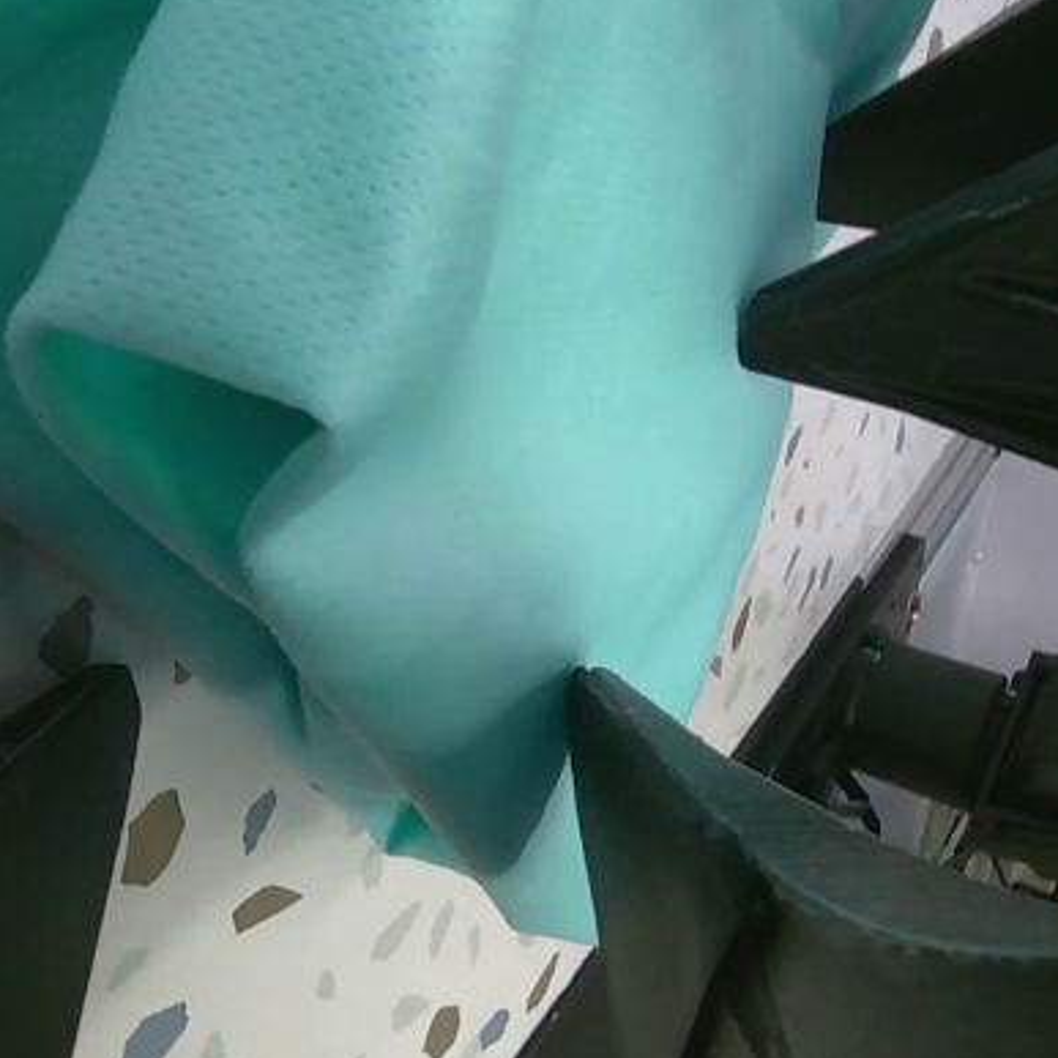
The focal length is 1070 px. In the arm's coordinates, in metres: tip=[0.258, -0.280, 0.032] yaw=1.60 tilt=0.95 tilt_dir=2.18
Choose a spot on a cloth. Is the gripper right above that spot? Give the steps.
Cloth: at (293, 217)
Going straight down, the gripper lands at: (347, 690)
Error right in the image ≈ -0.033 m
Error up in the image ≈ 0.068 m
Image right, in the arm's axes = (cos(yaw), sin(yaw)) = (cos(1.60), sin(1.60)) = (-0.029, 1.000)
Image up, in the arm's axes = (-sin(yaw), cos(yaw)) = (-1.000, -0.029)
Move = error right × image right + error up × image up = -0.033 × (-0.029, 1.000) + 0.068 × (-1.000, -0.029) = (-0.067, -0.035) m
New position = tip + move = (0.258, -0.280) + (-0.067, -0.035) = (0.191, -0.315) m
Length of the move = √((-0.067)² + (-0.035)²) = 0.076 m
Lined up (within 0.02 m)? 0.076 ≥ 0.02, so no
